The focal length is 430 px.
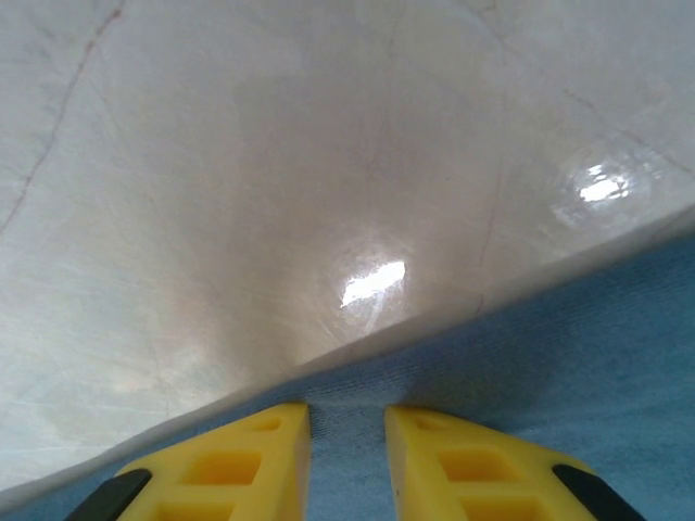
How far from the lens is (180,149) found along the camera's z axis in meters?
0.059

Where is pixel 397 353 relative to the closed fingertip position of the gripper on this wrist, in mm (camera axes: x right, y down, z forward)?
(9, -19, -15)

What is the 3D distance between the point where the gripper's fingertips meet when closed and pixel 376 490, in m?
0.024

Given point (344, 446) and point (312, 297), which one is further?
point (344, 446)

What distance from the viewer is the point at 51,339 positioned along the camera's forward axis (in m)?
0.086

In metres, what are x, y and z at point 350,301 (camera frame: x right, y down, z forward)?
(0.001, 0.007, 0.073)

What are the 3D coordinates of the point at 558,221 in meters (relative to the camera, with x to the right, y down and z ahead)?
(0.031, -0.006, 0.061)

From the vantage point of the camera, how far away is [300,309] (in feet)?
0.247

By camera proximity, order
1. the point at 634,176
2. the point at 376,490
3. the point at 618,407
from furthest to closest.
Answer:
the point at 376,490
the point at 618,407
the point at 634,176

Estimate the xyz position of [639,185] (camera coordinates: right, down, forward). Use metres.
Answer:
(0.040, -0.010, 0.057)

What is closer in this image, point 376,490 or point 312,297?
point 312,297

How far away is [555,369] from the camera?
0.237 ft

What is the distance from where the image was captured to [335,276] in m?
0.070

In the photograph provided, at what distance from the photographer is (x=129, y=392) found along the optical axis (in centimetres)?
9.4

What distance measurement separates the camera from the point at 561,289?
6.5 centimetres

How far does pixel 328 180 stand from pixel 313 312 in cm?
2.5

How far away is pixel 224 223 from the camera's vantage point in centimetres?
6.6

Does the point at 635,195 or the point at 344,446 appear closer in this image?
the point at 635,195

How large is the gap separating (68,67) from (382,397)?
7.3 cm

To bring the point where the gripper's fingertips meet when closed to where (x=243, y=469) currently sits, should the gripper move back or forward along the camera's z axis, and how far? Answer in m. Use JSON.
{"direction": "back", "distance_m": 0.022}

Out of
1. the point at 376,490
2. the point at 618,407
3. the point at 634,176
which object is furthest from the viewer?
the point at 376,490

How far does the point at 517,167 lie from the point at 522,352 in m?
0.032

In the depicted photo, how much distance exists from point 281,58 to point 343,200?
2.0 centimetres

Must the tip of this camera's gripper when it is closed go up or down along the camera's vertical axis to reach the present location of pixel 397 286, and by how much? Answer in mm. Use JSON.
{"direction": "up", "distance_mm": 31}

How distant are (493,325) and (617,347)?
2.0 centimetres

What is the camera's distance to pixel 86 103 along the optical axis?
5.6cm
